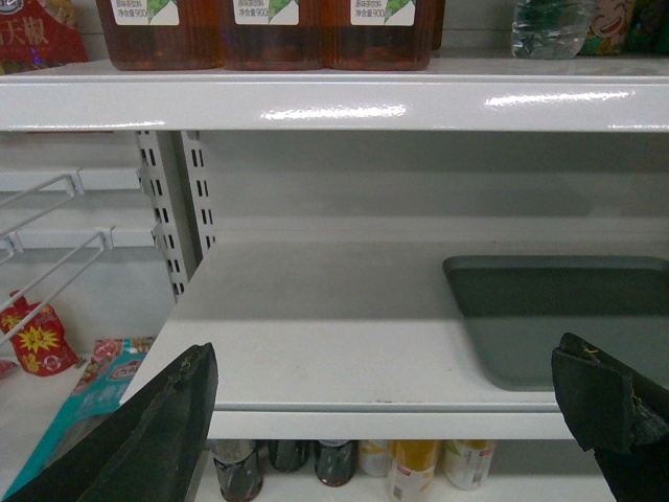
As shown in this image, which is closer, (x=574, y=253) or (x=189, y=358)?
(x=189, y=358)

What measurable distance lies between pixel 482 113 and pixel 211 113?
0.16 metres

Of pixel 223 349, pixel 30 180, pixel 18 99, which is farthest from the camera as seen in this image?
pixel 30 180

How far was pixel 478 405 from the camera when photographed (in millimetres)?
398

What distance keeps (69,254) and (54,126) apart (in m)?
0.50

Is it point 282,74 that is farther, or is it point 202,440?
point 282,74

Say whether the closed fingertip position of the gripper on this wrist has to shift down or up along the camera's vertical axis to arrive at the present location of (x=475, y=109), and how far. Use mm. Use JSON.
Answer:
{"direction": "up", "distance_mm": 112}

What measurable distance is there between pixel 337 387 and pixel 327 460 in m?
0.24

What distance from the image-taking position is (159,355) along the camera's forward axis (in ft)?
1.52

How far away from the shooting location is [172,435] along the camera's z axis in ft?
0.26

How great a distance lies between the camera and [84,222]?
655mm

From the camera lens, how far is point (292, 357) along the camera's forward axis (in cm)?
45.9

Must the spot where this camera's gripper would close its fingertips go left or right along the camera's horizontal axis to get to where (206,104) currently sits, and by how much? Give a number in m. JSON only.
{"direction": "left", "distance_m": 0.089}

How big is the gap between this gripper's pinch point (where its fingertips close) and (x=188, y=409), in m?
0.04

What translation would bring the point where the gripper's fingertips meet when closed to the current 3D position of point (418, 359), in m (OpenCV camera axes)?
(0.072, 0.086, 0.352)

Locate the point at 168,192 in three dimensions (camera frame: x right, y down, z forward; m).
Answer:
(-0.274, -0.103, 0.654)

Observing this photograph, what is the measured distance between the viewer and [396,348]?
0.47m

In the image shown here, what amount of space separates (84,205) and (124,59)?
443 mm

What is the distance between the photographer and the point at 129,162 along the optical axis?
62.0cm

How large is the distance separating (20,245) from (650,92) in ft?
2.64

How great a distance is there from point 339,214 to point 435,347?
285mm

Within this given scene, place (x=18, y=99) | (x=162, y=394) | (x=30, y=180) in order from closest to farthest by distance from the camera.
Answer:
(x=162, y=394)
(x=18, y=99)
(x=30, y=180)

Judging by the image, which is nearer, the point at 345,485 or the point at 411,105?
the point at 411,105

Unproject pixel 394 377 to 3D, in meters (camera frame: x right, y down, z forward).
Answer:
(0.052, 0.122, 0.432)

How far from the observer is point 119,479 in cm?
6.5

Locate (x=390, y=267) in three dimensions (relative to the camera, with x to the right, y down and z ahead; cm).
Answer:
(6.8, 1.2, 62.5)

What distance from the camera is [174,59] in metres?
0.28
